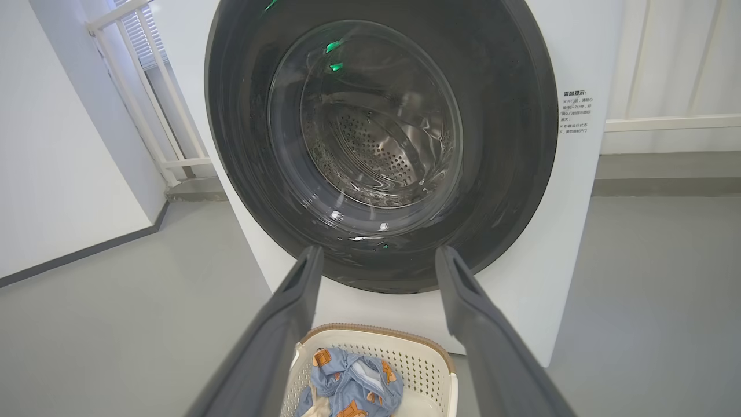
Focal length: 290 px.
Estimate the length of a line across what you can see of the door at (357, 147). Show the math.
Physical span ≈ 43.9 cm
Endpoints: (216, 147), (556, 147)
Apparent span = 556 − 216 = 340 px
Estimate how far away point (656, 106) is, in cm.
88.7
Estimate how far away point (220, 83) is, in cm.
37.9
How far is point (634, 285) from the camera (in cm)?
63.3
